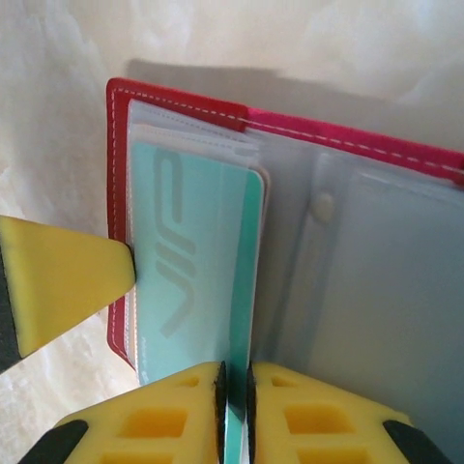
By how much should the gripper move forward to bring its tips level with the credit card at (199, 251)?

18 mm

the move, not forward, that aims the claw at the credit card at (199, 251)?

left 9 mm / up 26 mm

